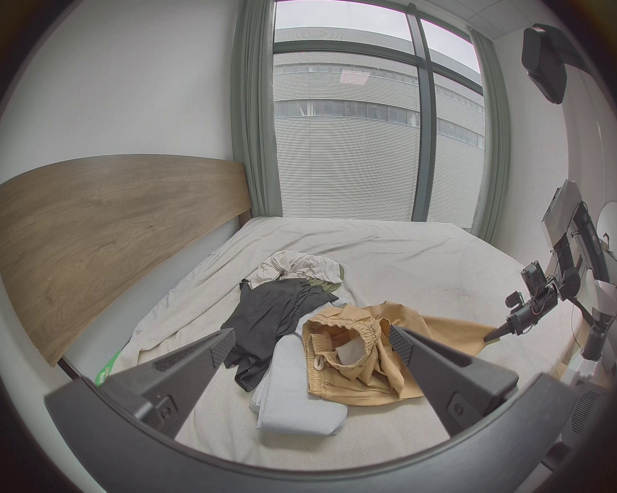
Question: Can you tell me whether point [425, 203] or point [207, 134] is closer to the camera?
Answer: point [207, 134]

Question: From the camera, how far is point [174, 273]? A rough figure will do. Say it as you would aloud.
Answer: twenty-two inches

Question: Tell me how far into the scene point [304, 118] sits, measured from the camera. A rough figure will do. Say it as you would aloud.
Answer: forty-eight inches

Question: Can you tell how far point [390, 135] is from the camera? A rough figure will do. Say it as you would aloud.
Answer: forty-nine inches

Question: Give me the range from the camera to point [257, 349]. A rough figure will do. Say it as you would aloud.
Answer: twelve inches

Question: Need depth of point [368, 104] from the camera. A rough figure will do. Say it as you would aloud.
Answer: forty-five inches

